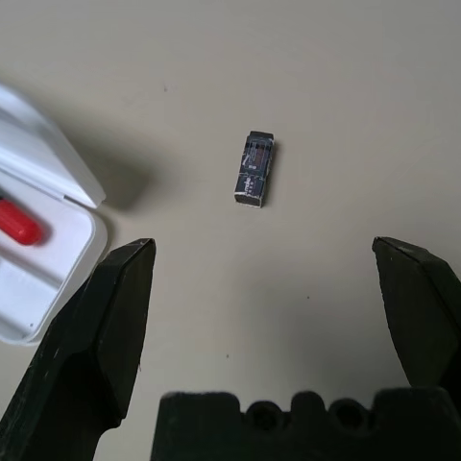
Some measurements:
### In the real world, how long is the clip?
about 0.045 meters

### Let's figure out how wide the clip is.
about 0.018 meters

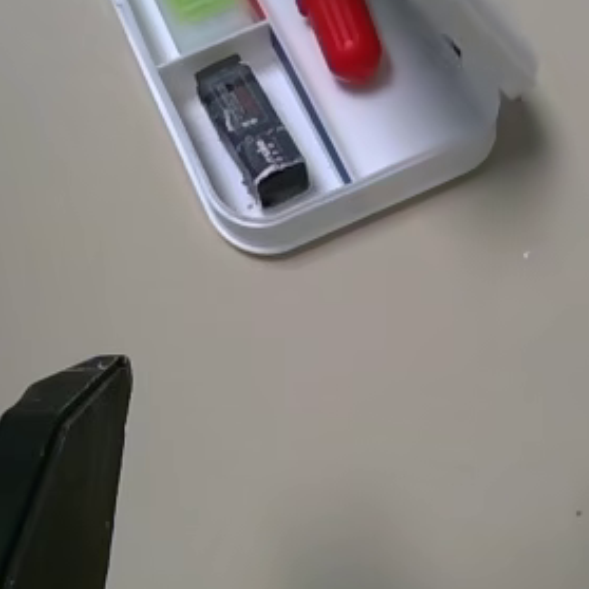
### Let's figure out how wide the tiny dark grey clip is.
about 0.017 meters

